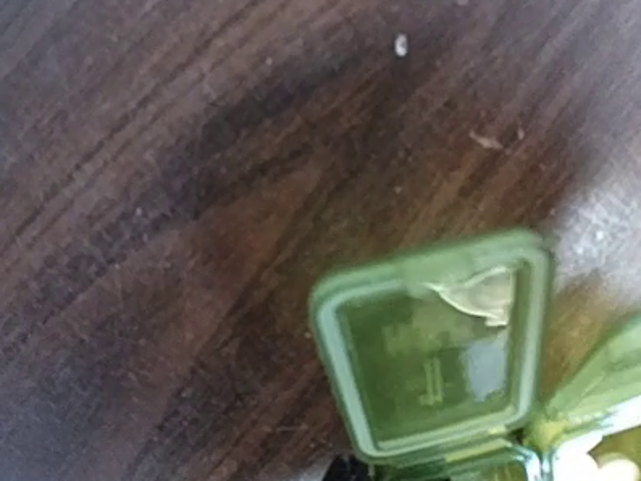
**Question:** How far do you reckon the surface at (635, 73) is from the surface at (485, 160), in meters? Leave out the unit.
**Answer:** 0.043

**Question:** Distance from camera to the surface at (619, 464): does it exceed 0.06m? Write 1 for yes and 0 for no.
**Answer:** 1

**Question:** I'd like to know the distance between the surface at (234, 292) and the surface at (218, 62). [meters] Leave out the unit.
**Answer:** 0.042

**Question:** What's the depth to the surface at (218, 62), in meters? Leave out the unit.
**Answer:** 0.094

